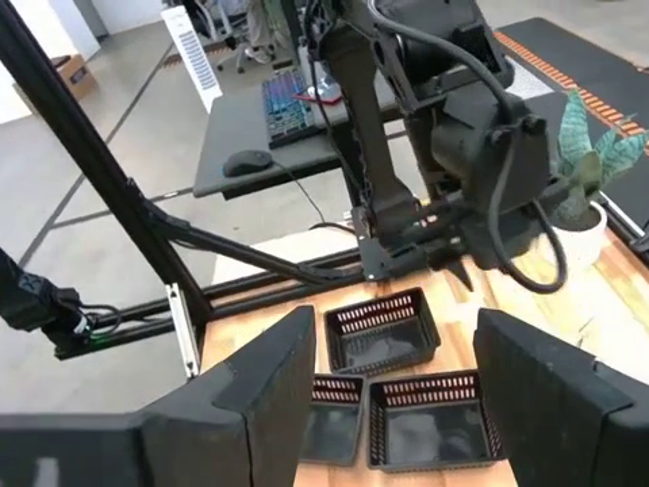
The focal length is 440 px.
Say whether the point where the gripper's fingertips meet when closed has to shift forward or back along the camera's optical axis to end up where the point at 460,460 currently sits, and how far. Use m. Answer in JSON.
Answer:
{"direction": "forward", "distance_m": 0.388}

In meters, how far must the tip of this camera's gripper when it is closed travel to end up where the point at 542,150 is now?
0.238

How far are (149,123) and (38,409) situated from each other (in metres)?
3.064

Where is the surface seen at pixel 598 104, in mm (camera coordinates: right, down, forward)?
(1740, -880, 2639)

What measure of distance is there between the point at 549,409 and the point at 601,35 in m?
4.384

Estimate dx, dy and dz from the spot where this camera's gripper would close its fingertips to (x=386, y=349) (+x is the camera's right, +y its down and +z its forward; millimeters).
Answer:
(75, 142, 552)

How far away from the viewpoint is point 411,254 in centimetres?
75.1

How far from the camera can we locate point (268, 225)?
255.5cm

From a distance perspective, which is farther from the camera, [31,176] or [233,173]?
[31,176]

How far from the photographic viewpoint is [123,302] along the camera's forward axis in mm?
2356

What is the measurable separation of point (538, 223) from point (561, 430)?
0.316 m

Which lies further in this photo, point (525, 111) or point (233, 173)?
point (233, 173)

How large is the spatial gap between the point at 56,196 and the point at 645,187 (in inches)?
156.66

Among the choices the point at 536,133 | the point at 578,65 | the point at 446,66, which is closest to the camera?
the point at 536,133

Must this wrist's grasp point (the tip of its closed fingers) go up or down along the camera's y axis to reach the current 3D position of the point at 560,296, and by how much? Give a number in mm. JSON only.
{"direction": "down", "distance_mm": 63}

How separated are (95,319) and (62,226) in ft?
8.893

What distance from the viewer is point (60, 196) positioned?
3575mm

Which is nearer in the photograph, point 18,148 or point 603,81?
point 603,81

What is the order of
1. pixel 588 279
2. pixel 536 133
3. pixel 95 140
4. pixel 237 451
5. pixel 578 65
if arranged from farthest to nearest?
pixel 578 65
pixel 588 279
pixel 95 140
pixel 536 133
pixel 237 451

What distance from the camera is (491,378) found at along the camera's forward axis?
92 millimetres

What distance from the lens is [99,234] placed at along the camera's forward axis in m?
2.969

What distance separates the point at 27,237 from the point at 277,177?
113.61 inches

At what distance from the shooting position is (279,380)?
0.230ft

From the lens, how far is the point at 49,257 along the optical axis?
290.3 centimetres

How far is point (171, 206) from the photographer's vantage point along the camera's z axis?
3.015 metres

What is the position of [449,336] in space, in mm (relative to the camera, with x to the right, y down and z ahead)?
(191, 141, 650)

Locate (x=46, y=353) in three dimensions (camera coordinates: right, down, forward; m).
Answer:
(-1.337, 0.534, 2.210)
